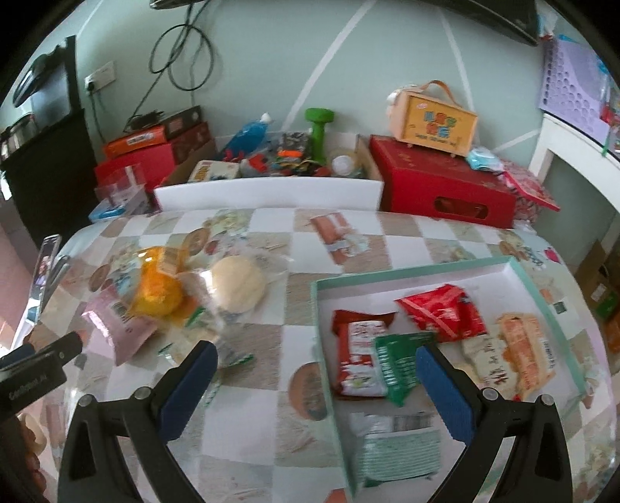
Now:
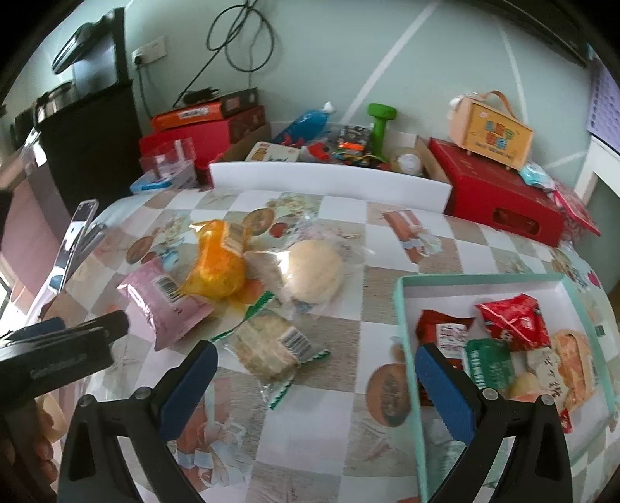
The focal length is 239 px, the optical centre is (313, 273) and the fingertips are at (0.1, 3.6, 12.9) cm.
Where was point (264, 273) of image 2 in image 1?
[195, 291]
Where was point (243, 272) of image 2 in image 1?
[178, 291]
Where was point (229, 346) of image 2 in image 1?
[170, 356]
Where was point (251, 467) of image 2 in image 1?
[199, 460]
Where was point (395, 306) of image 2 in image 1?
[312, 309]
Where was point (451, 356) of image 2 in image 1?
[363, 353]
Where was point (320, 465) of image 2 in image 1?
[254, 456]
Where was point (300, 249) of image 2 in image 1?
[221, 267]
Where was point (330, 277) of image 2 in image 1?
[250, 288]
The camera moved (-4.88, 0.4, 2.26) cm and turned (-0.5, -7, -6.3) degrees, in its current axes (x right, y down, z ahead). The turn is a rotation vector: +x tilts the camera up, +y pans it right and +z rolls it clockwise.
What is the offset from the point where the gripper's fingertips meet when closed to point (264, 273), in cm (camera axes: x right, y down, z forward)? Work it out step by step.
Match in image 1: (195, 291)
Lens distortion: too large to triangulate
Estimated depth ≈ 20.4 cm
Right of the camera ≈ -4.3 cm
Down from the camera ≈ 0.1 cm
From the fingertips = (right, down, depth) - fingertips = (-4.3, 0.1, 20.4) - (0.1, 3.6, 12.9) = (-4.4, -3.5, 7.5) cm
If I closed now, would that point be between the fingertips? no
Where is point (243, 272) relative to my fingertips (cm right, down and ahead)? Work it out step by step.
Match in image 1: (178, 291)
Lens distortion: too large to triangulate
Estimated depth ≈ 20.8 cm
Right of the camera ≈ -6.3 cm
Down from the camera ≈ 0.0 cm
From the fingertips = (right, down, depth) - fingertips = (-6.3, 0.0, 20.8) - (0.1, 3.6, 12.9) = (-6.4, -3.6, 7.9) cm
If I closed now, would that point be between the fingertips? no
